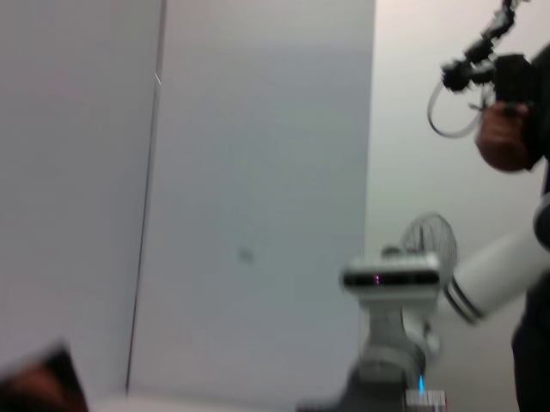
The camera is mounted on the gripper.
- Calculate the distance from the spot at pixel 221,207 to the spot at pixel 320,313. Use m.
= 0.240
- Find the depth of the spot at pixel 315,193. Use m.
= 0.844
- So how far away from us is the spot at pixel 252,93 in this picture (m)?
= 0.878
